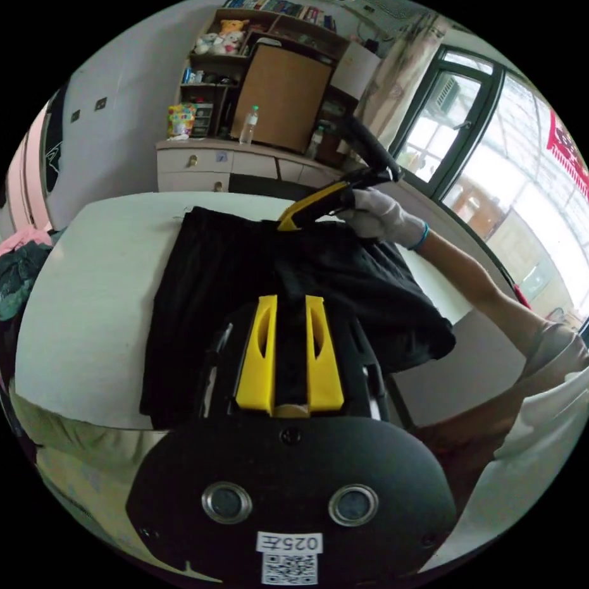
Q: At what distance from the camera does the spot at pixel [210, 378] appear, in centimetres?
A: The spot at pixel [210, 378] appears at a camera distance of 6.7 cm.
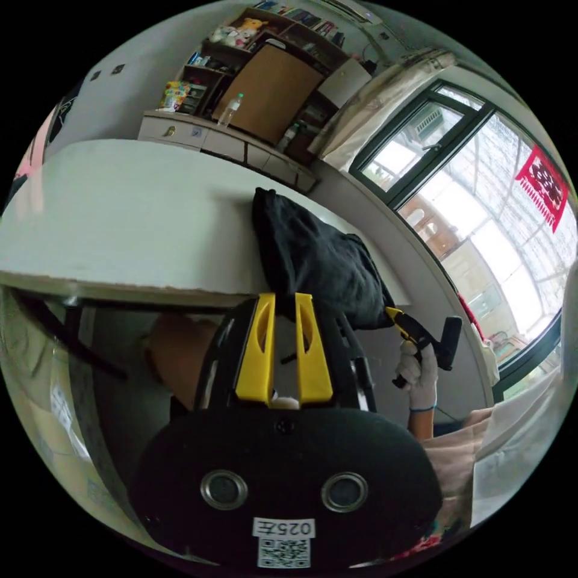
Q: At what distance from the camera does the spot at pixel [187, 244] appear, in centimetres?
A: The spot at pixel [187, 244] appears at a camera distance of 18.3 cm.
